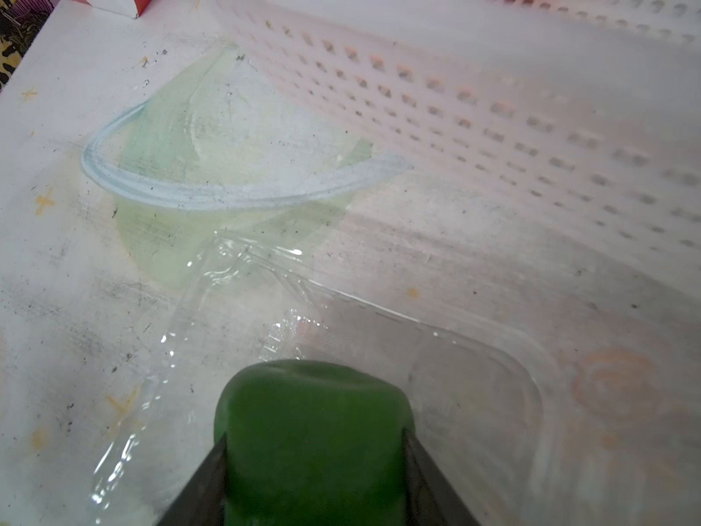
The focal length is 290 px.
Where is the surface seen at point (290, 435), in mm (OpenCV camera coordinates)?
(-17, 45, 79)

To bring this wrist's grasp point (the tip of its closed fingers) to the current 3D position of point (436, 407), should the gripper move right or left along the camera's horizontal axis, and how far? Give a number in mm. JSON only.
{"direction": "right", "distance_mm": 50}

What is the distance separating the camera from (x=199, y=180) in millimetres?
196

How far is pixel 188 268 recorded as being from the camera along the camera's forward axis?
0.177 m

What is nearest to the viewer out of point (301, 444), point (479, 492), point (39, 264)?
point (301, 444)

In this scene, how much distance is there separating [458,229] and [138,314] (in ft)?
0.645

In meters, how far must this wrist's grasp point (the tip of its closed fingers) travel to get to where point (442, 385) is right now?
0.072

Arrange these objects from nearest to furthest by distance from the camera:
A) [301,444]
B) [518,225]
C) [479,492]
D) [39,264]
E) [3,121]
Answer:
[301,444] < [479,492] < [518,225] < [39,264] < [3,121]

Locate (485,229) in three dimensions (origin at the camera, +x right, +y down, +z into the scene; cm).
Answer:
(6.7, -1.5, 16.0)

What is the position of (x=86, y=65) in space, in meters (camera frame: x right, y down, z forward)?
(-0.249, -0.173, 0.254)

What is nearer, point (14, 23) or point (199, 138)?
point (199, 138)

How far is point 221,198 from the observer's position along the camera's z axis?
0.620 ft

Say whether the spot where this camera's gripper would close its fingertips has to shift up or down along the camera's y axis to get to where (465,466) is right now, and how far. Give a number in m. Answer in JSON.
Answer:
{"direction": "down", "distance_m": 0.028}

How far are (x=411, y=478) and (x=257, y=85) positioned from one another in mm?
235

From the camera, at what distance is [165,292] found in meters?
0.174

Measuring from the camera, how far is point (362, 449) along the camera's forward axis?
8.1 centimetres

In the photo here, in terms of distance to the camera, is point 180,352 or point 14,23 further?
point 14,23

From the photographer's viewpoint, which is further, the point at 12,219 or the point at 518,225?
the point at 12,219

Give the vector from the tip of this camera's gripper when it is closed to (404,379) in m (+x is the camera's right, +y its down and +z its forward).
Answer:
(0.036, -0.001, 0.052)

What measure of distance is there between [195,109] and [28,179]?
16.4cm

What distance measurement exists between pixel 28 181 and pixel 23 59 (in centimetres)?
15.3

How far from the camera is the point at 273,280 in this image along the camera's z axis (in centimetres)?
16.7

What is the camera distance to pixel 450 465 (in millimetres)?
132

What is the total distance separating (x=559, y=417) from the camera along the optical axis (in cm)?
13.4

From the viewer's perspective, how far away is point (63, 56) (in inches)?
10.37

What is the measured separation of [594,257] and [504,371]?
65mm

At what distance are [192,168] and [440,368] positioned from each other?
0.198m
